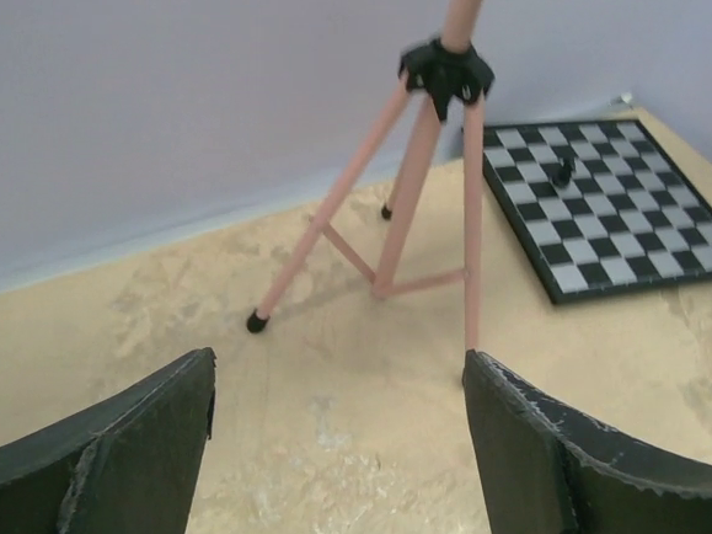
Operator: Estimate how far from the lens the tripod located at x=416, y=183 is.
Robot: approximately 43.8 cm
Operator: What's nearer the camera in this picture, the surface at x=287, y=302 or the surface at x=310, y=507?
Robot: the surface at x=310, y=507
Operator: What depth does the camera see the surface at x=569, y=359 at?
Robot: approximately 57.8 cm
Operator: Checking: how far is the surface at x=376, y=441 from my camera right now?
Robot: approximately 49.6 cm
Operator: camera distance: the surface at x=81, y=372 less than the surface at x=235, y=278? True or false?
Robot: true
Operator: Estimate the distance between the camera and the surface at x=303, y=243.
Robot: approximately 46.3 cm
